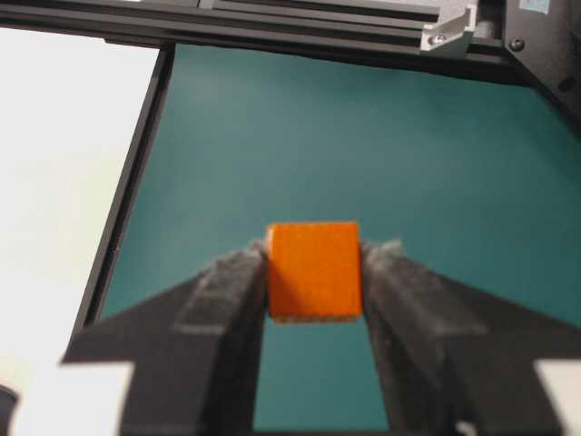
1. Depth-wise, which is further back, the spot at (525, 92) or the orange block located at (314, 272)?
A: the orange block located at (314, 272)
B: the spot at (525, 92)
B
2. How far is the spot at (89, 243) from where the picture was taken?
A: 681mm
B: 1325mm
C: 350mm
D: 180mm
C
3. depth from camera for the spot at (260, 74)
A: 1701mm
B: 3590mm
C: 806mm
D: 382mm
D
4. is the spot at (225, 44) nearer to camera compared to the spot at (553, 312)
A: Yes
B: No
B
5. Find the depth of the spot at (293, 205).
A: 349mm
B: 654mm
A
